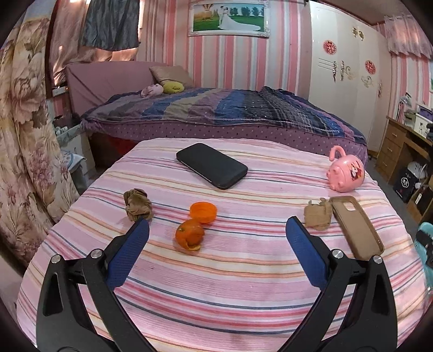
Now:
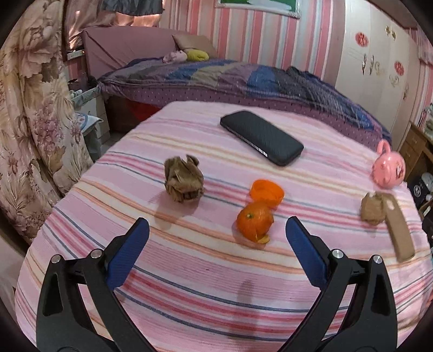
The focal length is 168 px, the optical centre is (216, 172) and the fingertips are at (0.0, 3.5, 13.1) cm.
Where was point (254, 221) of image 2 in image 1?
[185, 234]
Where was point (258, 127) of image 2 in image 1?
[206, 158]
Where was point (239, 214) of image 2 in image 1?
[177, 229]
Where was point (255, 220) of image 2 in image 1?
[185, 233]
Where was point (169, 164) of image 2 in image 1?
[127, 195]
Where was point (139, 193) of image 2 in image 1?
[110, 217]
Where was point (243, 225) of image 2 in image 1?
[178, 237]
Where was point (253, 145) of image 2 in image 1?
[200, 174]
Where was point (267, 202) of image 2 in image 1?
[199, 219]
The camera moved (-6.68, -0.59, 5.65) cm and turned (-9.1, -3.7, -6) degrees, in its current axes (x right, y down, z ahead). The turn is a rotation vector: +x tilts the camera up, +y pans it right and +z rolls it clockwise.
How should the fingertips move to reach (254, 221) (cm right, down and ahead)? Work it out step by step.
In image 1: (185, 234)
Lens distortion: too large to triangulate
Estimated depth ≈ 14.8 cm
Right of the camera ≈ 3.6 cm
Down from the camera ≈ 4.5 cm
From the fingertips = (right, down, depth) - fingertips = (3.6, 4.5, 14.8) - (0.0, 3.5, 13.1) = (3.6, 1.0, 1.7) cm
Between the fingers? maybe
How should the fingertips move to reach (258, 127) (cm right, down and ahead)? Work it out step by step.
In image 1: (206, 158)
Lens distortion: small
With the camera's turn undone = (206, 158) rotated by (9.1, 3.7, 6) degrees = (220, 130)
Disparity in x = 220 - 258 = -38 px
Pixels from centre = 220 - 216 = 4 px
Depth = (focal length × move right - pixels from centre × move ahead) / disparity = (168 × (-6.68) - 4 × 5.65) / (-38) = (-1122.24 - 22.6) / (-38) = -1144.84 / (-38) = 30.1 cm
Right of the camera ≈ 7.8 cm
Down from the camera ≈ -8.4 cm
From the fingertips = (right, down, depth) - fingertips = (7.8, -8.4, 30.1) - (0.0, 3.5, 13.1) = (7.8, -11.9, 17.0) cm
Between the fingers? no
